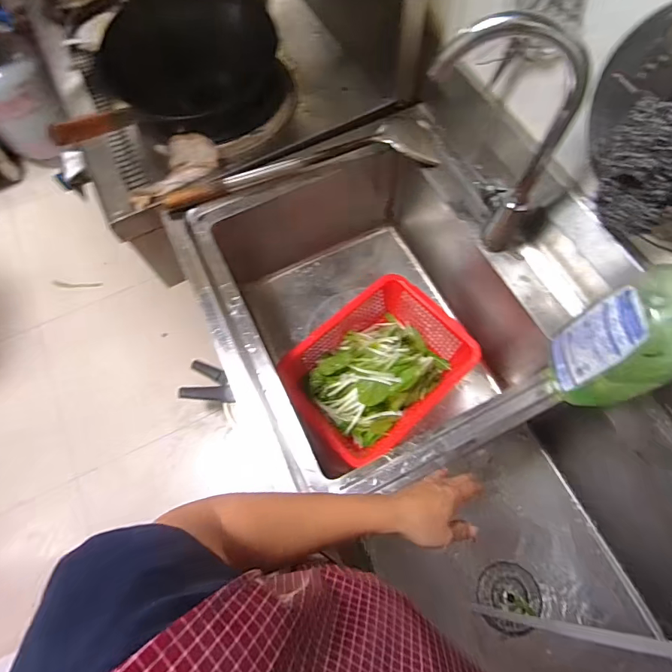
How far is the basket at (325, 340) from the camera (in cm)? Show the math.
Edges: (311, 431), (441, 307)
Real size ≈ 36.0 cm
Size in the image = sqrt((441 - 311)^2 + (431 - 307)^2) = 180 px
Focal length ≈ 420 px
Distance from the camera = focal length * real size / size in the image = 420 * 36.0 / 180 = 84.0 cm
